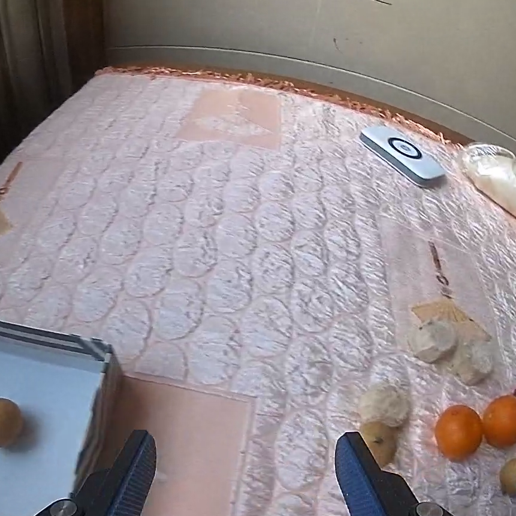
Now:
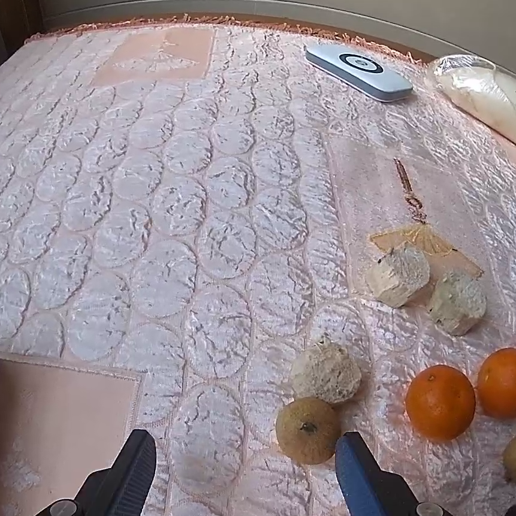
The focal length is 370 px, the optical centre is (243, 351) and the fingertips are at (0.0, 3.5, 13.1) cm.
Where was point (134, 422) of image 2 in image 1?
[249, 434]
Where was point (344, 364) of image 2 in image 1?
[398, 400]
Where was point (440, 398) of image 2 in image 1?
[460, 427]
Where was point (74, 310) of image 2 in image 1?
[194, 343]
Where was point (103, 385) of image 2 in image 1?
[223, 405]
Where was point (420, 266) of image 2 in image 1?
[448, 334]
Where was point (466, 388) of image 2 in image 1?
[477, 421]
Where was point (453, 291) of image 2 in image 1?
[470, 352]
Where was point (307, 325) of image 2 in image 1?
[368, 371]
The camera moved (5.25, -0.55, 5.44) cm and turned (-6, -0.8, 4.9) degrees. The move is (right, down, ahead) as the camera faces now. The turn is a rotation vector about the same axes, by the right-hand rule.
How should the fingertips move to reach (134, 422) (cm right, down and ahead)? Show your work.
Same point in image 1: (249, 434)
Lens distortion: small
Without the rotation = (249, 434) rotated by (6, 0.8, -4.9) degrees = (259, 393)
Shift in x = 259 − 134 = 125 px
Pixels from centre = 259 − 243 = 16 px
Depth = (focal length × move right − pixels from centre × move ahead) ÷ shift = (370 × 5.25 − 16 × 5.44) ÷ 125 = (1942.5 − 87.04) ÷ 125 = 1855.46 ÷ 125 = 14.8 cm
Right of the camera ≈ -4.6 cm
Down from the camera ≈ 3.0 cm
Offset = (right, down, depth) − fingertips = (-4.6, 3.0, 14.8) − (0.0, 3.5, 13.1) = (-4.6, -0.5, 1.7) cm
Between the fingers? no
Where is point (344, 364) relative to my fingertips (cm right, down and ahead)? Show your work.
Same point in image 1: (398, 400)
Lens distortion: too large to triangulate
Depth ≈ 14.5 cm
Right of the camera = (x − centre x) × depth ÷ focal length = (344 − 243) × 14.5 ÷ 370 = 4.0 cm
Down from the camera = (y − centre y) × depth ÷ focal length = (364 − 351) × 14.5 ÷ 370 = 0.5 cm
Offset = (right, down, depth) − fingertips = (4.0, 0.5, 14.5) − (0.0, 3.5, 13.1) = (4.0, -3.0, 1.4) cm
Between the fingers? no
